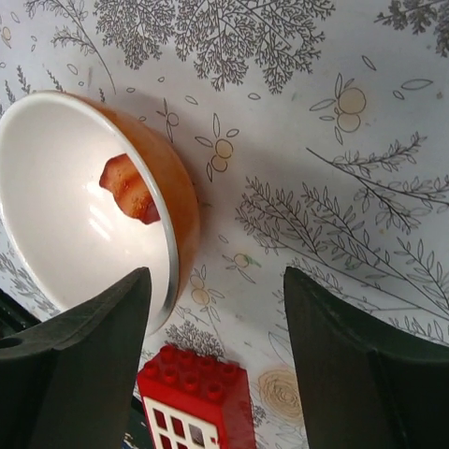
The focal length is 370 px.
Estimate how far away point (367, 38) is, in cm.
12.8
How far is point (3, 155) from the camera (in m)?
0.174
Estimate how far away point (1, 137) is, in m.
0.166
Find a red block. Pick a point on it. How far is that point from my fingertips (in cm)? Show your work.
Where the fingertips would meet: pixel (216, 276), depth ≈ 14.9 cm
Red block: pixel (195, 398), depth ≈ 20.7 cm
Ahead = object depth - fingertip depth = 20.7 - 14.9 = 5.8 cm
Right of the fingertips ≈ -1.2 cm
Down from the fingertips ≈ 7.7 cm
Straight-line distance = sqrt(ahead^2 + right^2 + down^2) = sqrt(5.8^2 + (-1.2)^2 + 7.7^2) = 9.7 cm
